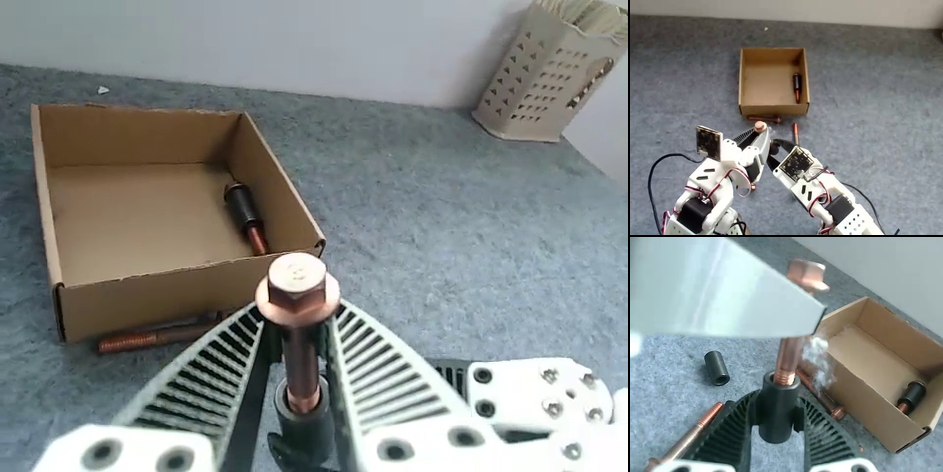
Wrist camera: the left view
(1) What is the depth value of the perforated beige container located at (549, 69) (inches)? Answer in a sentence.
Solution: In camera coordinates, the perforated beige container located at (549, 69) has a depth of 21.5 in.
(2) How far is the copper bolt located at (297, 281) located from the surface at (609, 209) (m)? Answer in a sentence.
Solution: The estimated distance from the surface at (609, 209) to the copper bolt located at (297, 281) is 0.591 m.
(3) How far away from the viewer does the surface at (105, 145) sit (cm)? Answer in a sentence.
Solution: The surface at (105, 145) lies at roughly 32.6 cm from the camera.
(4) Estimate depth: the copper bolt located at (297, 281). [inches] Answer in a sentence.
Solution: Looking through the camera, the copper bolt located at (297, 281) is about 4.1 in away.
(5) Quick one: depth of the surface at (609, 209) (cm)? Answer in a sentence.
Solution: In this image, the depth of the surface at (609, 209) is roughly 55.8 cm.
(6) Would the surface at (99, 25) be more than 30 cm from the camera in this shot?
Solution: yes
